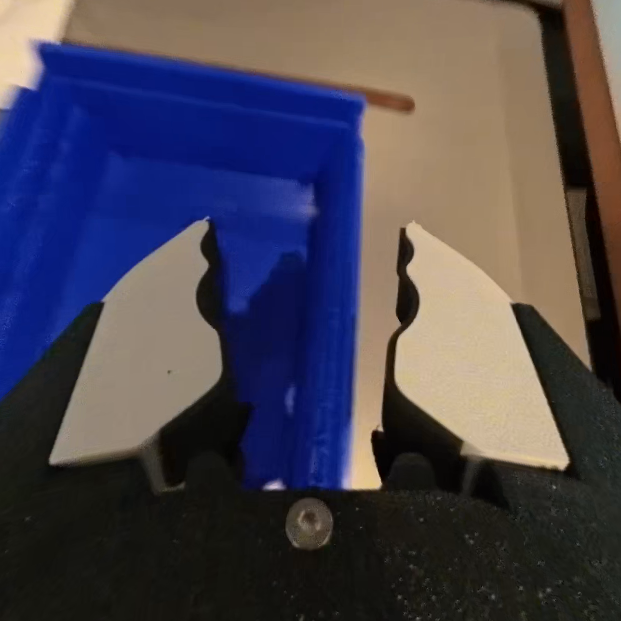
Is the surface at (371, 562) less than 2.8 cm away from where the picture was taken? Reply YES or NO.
NO
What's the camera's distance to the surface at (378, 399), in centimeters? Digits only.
30.7
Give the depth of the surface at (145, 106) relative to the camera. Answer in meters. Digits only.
0.259
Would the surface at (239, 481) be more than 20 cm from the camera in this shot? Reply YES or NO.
YES
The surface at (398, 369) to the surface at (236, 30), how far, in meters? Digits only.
0.417
